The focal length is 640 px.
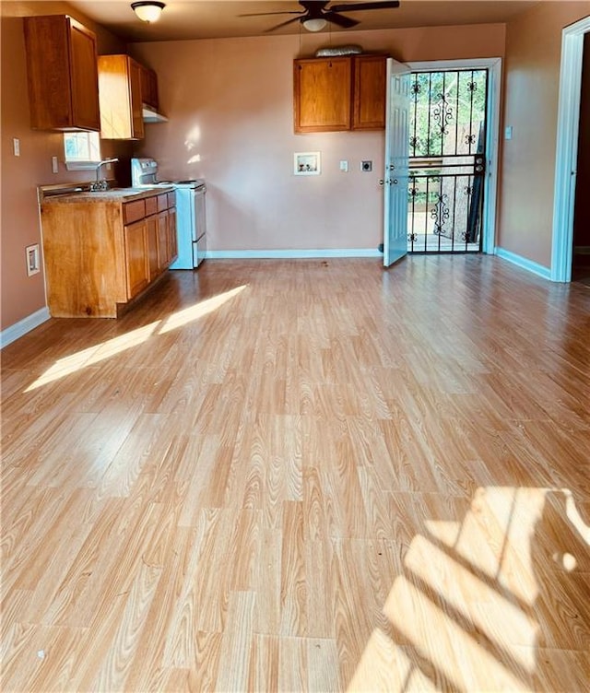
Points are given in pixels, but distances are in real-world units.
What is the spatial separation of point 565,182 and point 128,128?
399 cm

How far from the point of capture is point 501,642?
4.82 feet

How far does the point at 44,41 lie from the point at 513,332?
3765 mm

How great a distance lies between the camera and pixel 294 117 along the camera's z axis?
7223mm

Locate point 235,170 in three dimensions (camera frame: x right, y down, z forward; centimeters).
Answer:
(-69, -205, 746)

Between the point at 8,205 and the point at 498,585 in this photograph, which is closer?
the point at 498,585

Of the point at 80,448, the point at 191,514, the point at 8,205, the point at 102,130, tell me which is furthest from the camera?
the point at 102,130

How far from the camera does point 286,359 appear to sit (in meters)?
3.69

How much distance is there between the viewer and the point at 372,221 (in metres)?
7.51

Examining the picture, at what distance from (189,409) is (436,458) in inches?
45.5

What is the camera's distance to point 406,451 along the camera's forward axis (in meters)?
2.50

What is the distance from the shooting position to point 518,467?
235cm

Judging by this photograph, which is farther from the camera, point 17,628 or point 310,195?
point 310,195

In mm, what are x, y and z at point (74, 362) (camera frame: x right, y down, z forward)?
(-1279, 93, 3721)

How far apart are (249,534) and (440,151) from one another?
6633mm

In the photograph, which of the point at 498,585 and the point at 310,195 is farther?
the point at 310,195

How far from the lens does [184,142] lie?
7414 millimetres

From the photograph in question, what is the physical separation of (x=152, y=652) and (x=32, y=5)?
4647mm

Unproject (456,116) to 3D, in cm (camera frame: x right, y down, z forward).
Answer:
(187, -266, 743)

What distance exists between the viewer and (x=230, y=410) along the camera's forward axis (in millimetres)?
2936

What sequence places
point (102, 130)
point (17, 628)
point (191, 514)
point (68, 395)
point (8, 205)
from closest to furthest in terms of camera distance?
1. point (17, 628)
2. point (191, 514)
3. point (68, 395)
4. point (8, 205)
5. point (102, 130)

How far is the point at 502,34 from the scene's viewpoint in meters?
6.91

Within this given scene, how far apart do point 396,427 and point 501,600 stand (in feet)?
3.80
